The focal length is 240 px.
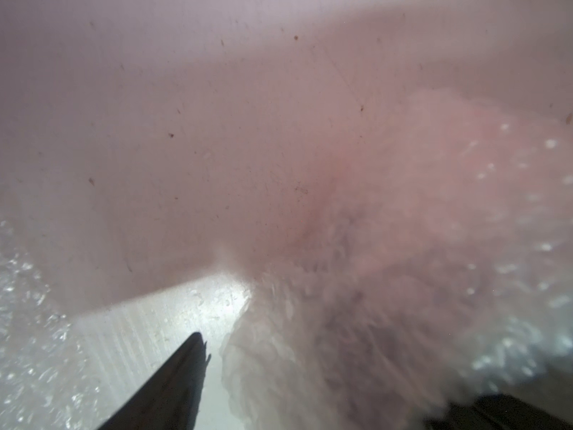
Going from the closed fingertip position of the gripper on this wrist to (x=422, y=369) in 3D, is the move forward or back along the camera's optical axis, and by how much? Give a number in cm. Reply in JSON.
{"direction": "back", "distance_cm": 2.7}

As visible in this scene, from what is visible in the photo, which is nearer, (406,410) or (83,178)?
(406,410)

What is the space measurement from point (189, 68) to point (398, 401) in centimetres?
13.2

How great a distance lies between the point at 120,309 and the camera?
11.1 centimetres

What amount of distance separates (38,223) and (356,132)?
141 mm

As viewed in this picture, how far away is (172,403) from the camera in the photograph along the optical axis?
0.072 m

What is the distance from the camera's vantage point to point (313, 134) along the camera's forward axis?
116 millimetres

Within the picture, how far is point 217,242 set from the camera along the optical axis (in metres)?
0.116

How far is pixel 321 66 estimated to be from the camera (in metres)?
0.110

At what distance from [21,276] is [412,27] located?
203 millimetres

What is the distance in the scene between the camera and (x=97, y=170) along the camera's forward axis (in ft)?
0.312

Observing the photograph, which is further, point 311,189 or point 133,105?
point 311,189

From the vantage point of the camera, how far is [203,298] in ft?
0.398

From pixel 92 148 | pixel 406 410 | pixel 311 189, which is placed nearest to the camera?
pixel 406 410

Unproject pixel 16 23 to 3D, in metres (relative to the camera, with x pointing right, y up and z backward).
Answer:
(-0.088, 0.059, -0.079)

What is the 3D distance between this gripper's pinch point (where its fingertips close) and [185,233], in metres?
0.065

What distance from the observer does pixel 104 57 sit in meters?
0.087

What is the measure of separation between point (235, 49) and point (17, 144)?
0.279 ft

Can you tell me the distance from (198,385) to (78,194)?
83 mm

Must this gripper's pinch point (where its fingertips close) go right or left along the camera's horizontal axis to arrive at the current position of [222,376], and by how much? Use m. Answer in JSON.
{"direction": "left", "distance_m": 0.037}

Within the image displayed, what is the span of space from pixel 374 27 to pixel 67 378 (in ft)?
0.682

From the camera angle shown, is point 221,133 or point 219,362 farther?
point 219,362

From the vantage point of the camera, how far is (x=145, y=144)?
0.320 ft

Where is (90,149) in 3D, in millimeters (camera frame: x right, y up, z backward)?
(-75, 24, -93)

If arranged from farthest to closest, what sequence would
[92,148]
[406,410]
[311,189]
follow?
[311,189] → [92,148] → [406,410]

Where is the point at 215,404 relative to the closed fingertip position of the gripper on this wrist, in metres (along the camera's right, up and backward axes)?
(-0.042, -0.051, -0.042)

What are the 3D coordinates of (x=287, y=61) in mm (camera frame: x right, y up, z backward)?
(1, 63, -105)
